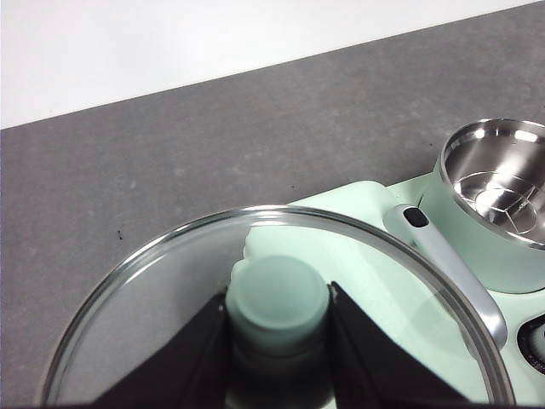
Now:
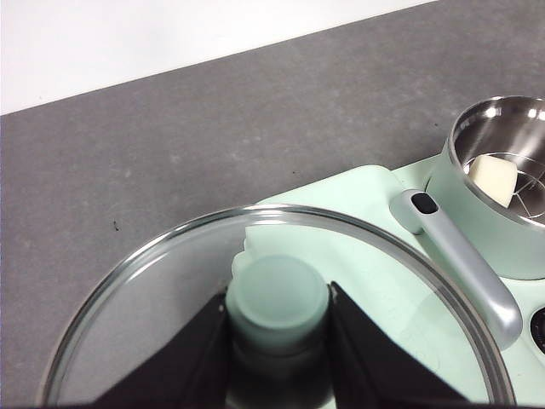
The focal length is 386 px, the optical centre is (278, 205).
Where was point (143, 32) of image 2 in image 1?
[152, 51]
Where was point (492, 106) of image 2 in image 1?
[481, 128]
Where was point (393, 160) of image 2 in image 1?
[389, 177]
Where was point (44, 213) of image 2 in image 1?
[51, 221]
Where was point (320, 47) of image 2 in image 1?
[321, 68]
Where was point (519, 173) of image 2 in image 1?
[507, 191]
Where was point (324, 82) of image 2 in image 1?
[324, 101]
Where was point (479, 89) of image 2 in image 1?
[472, 111]
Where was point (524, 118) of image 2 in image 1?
[512, 139]
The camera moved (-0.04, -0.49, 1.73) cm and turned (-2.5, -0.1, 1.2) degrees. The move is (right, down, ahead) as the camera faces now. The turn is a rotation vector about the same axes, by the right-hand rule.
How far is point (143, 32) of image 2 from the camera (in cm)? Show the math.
Same point in image 1: (152, 51)
Lens distortion: small
Corrected for the turn = (152, 51) rotated by (2.5, 0.1, -1.2) degrees = (147, 34)
Parallax in x = 147 - 143 = 4 px, too small to triangulate
Depth by eye ≈ 58.3 cm
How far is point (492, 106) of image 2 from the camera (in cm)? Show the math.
Same point in image 1: (481, 128)
Lens distortion: small
Corrected for the turn = (481, 128) rotated by (2.5, 0.1, -1.2) degrees = (482, 106)
Parallax in x = 482 - 492 = -10 px
Pixels from centre = 482 - 278 = 204 px
Depth = (focal length * move right - pixels from centre * move ahead) / parallax = (386 * (-0.04) - 204 * 1.73) / (-10) = (-15.44 - 352.92) / (-10) = -368.36 / (-10) = 36.8 cm
